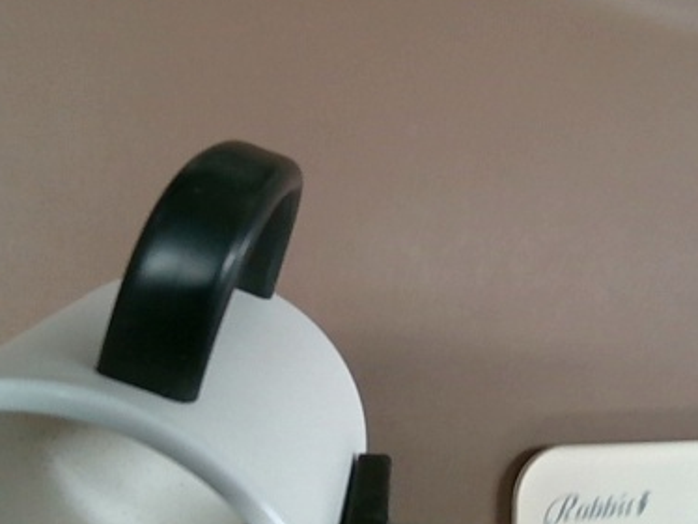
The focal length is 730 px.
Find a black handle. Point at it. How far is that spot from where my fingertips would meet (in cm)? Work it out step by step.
Where the fingertips would meet: pixel (346, 521), depth: about 16.4 cm
Black handle: pixel (202, 269), depth: about 10.1 cm
Ahead = object depth - fingertip depth = 10.1 - 16.4 = -6.3 cm
Right of the fingertips: about -1.6 cm
Down from the fingertips: about -5.9 cm
Total distance = sqrt(ahead^2 + right^2 + down^2) = sqrt((-6.3)^2 + (-1.6)^2 + (-5.9)^2) = 8.8 cm
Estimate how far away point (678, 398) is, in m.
0.537
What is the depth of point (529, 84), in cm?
51.0
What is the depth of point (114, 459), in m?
0.174
